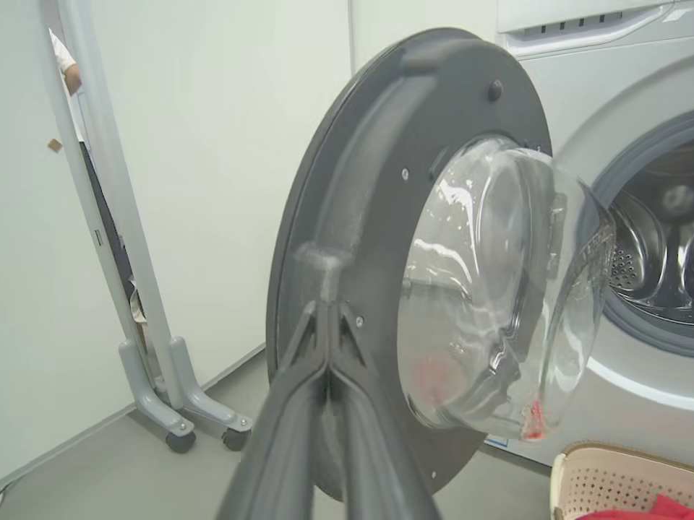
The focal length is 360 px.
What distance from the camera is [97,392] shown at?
0.800 m

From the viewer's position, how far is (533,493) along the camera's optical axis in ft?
2.113

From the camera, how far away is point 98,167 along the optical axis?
691 mm

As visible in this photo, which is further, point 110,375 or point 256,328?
point 256,328

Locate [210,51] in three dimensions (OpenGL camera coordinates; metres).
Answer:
(-0.305, 0.466, -0.775)

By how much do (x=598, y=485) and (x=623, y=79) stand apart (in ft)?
1.945

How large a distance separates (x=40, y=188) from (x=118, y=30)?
12.89 inches

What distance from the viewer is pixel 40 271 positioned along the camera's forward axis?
25.99 inches

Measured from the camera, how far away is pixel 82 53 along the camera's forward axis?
1.843ft

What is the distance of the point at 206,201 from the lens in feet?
2.927

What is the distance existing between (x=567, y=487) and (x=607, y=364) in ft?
0.641

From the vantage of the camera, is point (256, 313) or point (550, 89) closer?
point (550, 89)

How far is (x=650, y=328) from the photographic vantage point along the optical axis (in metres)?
0.518

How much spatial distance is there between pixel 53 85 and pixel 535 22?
75.7 centimetres

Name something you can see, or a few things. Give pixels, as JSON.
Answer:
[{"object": "wide-open washing machine door", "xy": [362, 180]}]

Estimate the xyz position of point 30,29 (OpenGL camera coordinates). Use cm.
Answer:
(-53.8, 39.4, -55.5)

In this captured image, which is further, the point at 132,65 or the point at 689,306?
the point at 132,65

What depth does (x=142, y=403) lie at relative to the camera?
2.920 feet
